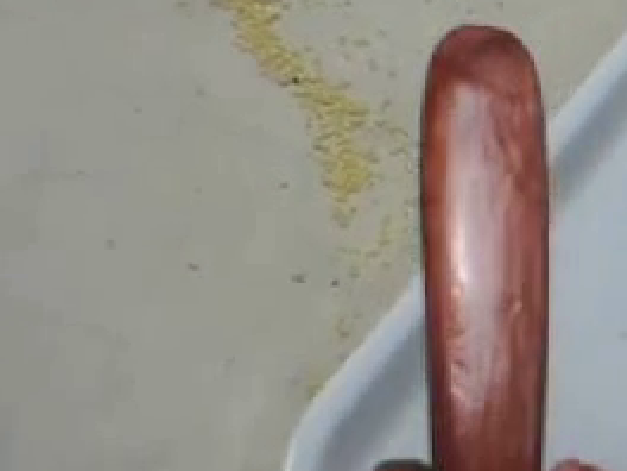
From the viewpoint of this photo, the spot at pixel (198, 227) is 9.1 inches away.
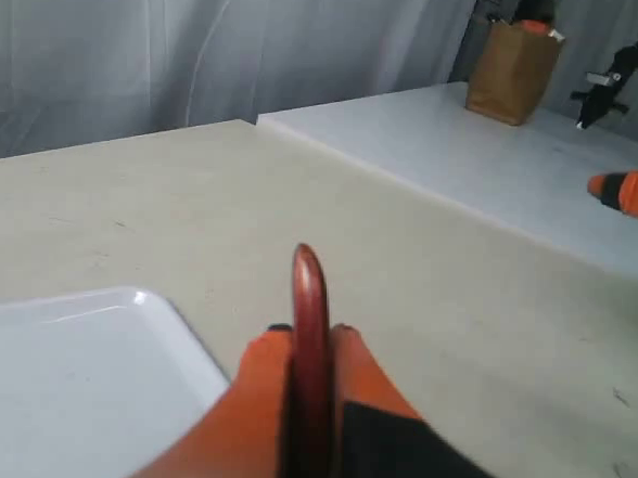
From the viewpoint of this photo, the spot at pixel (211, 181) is 25.8 inches away.
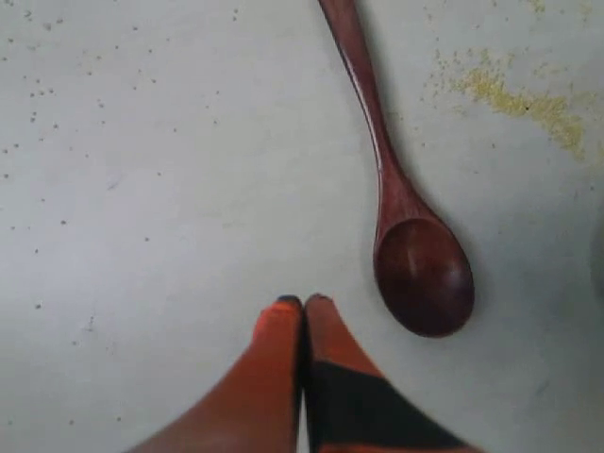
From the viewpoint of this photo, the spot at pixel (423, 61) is 8.3 inches away.
